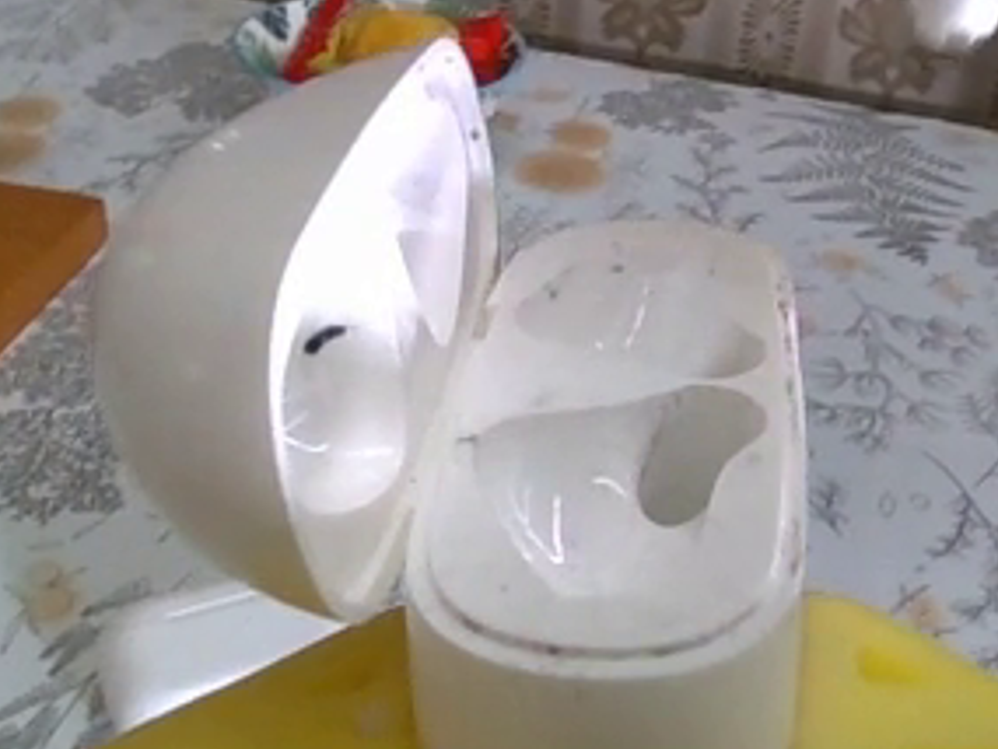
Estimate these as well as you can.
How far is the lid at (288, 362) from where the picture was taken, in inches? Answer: Approximately 2.7 in
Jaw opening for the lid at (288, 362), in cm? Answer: Approximately 2.1 cm
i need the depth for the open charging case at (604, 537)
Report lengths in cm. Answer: Approximately 7.0 cm
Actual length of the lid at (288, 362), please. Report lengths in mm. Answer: Approximately 31 mm
